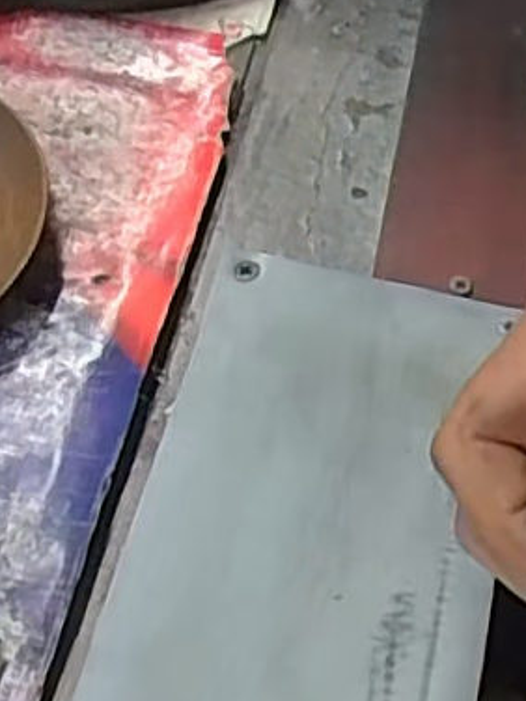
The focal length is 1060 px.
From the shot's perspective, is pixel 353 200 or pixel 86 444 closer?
pixel 86 444

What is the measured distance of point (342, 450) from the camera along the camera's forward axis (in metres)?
0.29

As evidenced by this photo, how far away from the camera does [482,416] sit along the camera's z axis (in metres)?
0.22

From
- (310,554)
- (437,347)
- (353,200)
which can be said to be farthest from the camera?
(353,200)

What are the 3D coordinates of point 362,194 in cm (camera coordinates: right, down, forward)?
(3.3, -5.1, 34.6)

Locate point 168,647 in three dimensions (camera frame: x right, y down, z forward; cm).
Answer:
(-2.3, 7.2, 26.2)

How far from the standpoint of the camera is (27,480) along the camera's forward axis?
292 mm

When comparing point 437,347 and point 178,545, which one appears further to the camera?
point 437,347

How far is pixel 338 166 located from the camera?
35.2cm

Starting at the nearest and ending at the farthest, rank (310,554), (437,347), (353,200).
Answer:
1. (310,554)
2. (437,347)
3. (353,200)

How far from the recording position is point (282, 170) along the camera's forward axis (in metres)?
0.35

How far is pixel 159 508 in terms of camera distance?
281 millimetres

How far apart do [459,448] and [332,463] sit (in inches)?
2.75

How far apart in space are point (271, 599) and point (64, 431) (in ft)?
0.25

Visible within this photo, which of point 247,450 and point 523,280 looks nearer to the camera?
point 247,450

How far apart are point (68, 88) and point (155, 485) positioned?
15.5 centimetres

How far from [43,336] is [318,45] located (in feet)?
0.49

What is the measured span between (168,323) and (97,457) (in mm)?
48

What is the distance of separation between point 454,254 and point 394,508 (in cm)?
9.1

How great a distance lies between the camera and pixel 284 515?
0.28 m

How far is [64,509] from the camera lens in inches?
11.23

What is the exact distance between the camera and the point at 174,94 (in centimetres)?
36.1

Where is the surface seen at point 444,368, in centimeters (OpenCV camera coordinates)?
(5.2, 0.5, 30.1)
